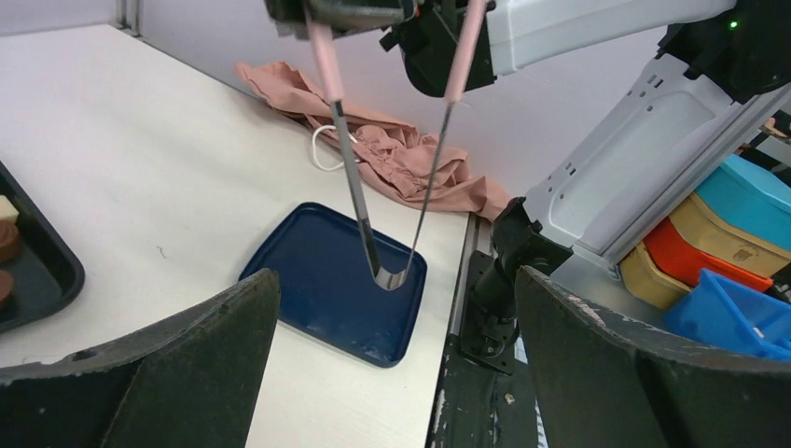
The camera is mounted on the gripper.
lateral gap from the fingertips to the chocolate at (x=9, y=232): 32.1 cm left
the black tray at (x=48, y=271) lateral side vs the fingertips: left
the black tray at (x=48, y=271) offset from the gripper tips along pointing direction: 10.4 cm
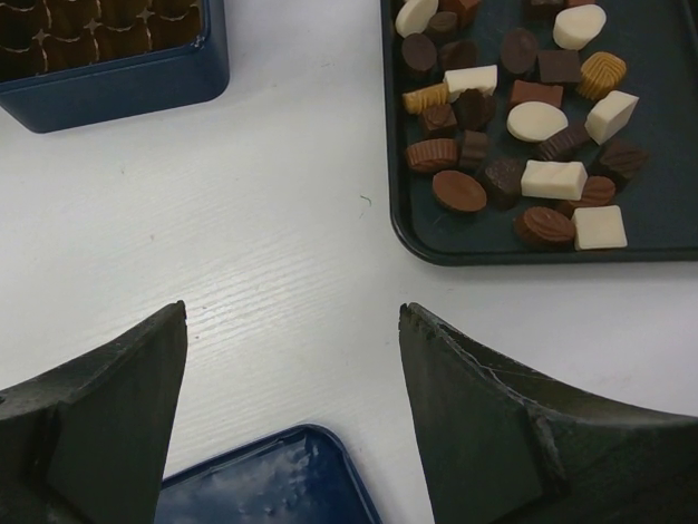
lateral gap from the fingertips to the black tray at (x=694, y=201): 26.0 cm right
the chocolate at (x=457, y=190) lateral side vs the fingertips: right
the black tray at (x=694, y=201) offset from the gripper tips along pointing direction: 14.4 cm
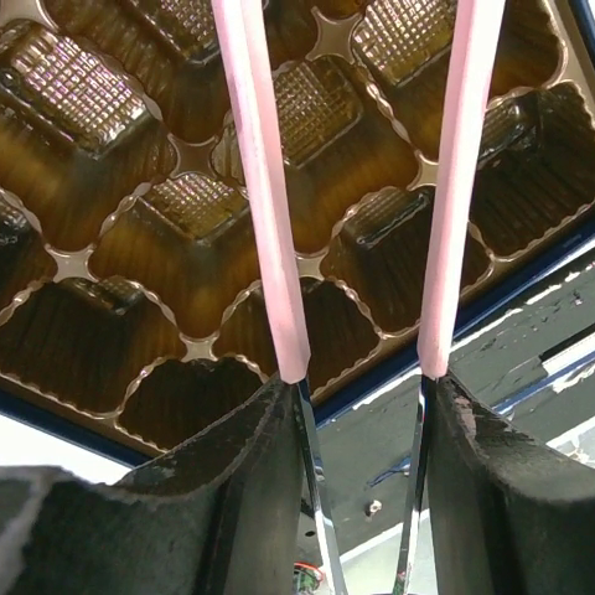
lateral gap from the fingertips to the long pink tweezers at (x=277, y=275): 1.7 cm left
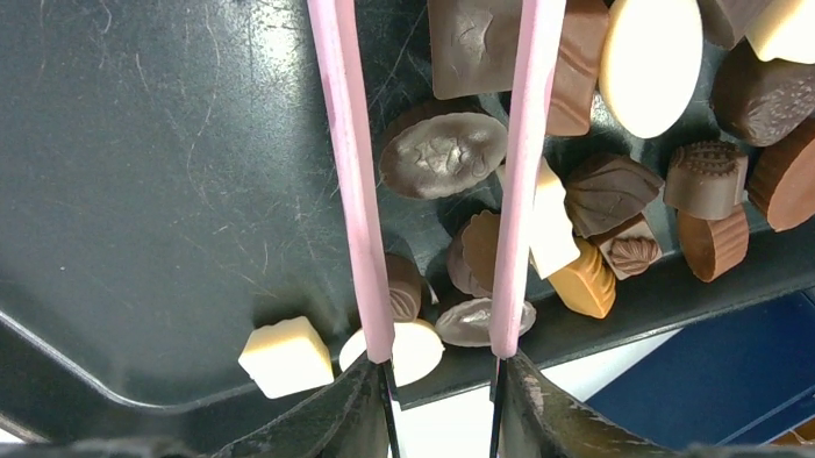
lateral gap from the fingertips to the long pink tweezers at (x=512, y=276): 1.5 cm right
